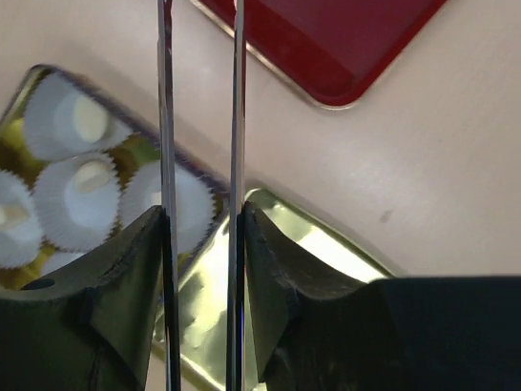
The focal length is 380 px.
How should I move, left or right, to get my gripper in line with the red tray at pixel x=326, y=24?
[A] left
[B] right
B

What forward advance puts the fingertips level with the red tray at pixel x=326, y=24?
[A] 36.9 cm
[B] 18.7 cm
B

